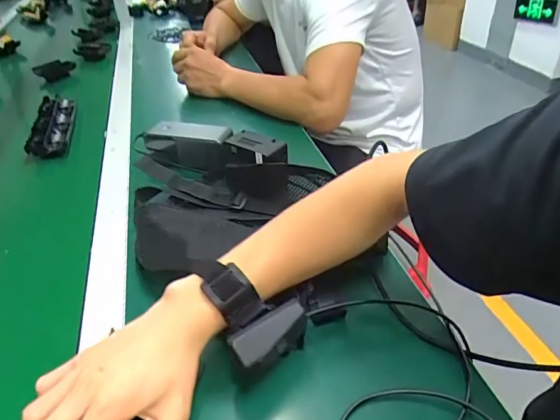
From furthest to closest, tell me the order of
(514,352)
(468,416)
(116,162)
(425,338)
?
(116,162) > (514,352) > (425,338) > (468,416)

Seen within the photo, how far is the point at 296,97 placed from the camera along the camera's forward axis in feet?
2.412

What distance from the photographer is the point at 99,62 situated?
1132 millimetres

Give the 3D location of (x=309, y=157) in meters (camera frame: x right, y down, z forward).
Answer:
(0.053, -0.095, 0.788)

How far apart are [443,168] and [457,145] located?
2.1cm

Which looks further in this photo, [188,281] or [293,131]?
[293,131]

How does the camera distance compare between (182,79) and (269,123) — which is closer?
(269,123)

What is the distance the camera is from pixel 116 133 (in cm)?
77.1

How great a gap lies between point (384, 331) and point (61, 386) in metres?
0.278

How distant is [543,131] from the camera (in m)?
0.265

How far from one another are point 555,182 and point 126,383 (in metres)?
0.308

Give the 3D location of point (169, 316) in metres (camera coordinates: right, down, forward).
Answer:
(-0.090, 0.086, 0.353)

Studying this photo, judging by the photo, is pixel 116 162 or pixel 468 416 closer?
pixel 468 416

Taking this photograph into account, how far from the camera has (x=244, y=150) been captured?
569mm

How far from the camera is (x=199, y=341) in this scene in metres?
0.352

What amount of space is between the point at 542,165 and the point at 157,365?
0.295 meters

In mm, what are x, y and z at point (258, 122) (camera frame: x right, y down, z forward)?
(-41, -162, 807)

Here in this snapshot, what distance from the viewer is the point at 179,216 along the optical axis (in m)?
0.508

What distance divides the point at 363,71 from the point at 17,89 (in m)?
1.041

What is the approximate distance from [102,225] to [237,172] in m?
0.195

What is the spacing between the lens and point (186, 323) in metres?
0.351

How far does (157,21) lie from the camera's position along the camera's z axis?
149.2 cm

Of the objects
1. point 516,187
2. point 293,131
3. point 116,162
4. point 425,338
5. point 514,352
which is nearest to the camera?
point 516,187
